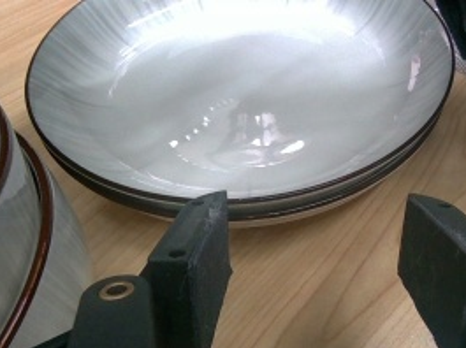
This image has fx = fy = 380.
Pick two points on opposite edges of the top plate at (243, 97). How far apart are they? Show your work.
Physical span ≈ 15.9 cm
Opposite edges: (29, 101), (442, 101)
Span in the image = 442 - 29 = 413 px
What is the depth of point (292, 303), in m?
0.140
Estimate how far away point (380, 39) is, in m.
0.195
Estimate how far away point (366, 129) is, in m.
0.167
